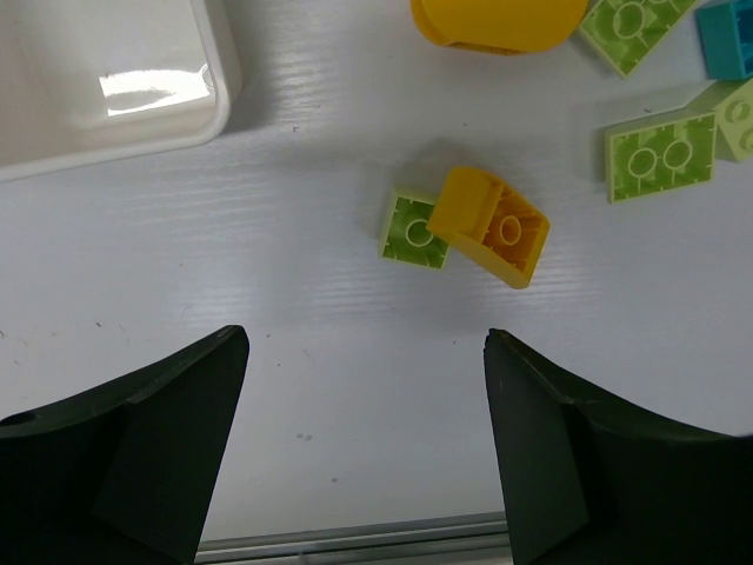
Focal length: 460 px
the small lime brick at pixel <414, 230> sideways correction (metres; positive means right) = 0.023
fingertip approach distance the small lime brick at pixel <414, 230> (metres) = 0.073
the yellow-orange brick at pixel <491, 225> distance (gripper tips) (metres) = 0.090
